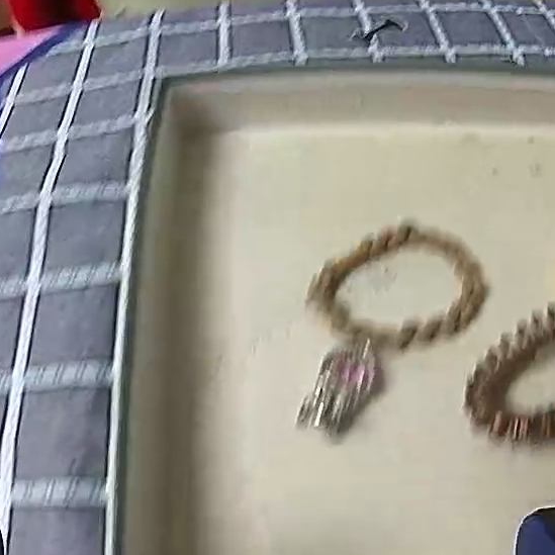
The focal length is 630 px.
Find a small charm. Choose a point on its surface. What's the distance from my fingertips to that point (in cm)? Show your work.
Where the fingertips would meet: pixel (254, 498), depth ~ 13.1 cm
Small charm: pixel (350, 374), depth ~ 20.0 cm
Ahead = object depth - fingertip depth = 20.0 - 13.1 = 6.9 cm
Right of the fingertips ~ 3.1 cm
Down from the fingertips ~ -2.2 cm
Total distance = sqrt(ahead**2 + right**2 + down**2) = sqrt(6.9**2 + 3.1**2 + (-2.2)**2) = 7.9 cm
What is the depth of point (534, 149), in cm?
25.0
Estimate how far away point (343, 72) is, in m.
0.239
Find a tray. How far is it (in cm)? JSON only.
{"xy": [249, 525], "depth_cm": 18.1}
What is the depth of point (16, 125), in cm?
28.6
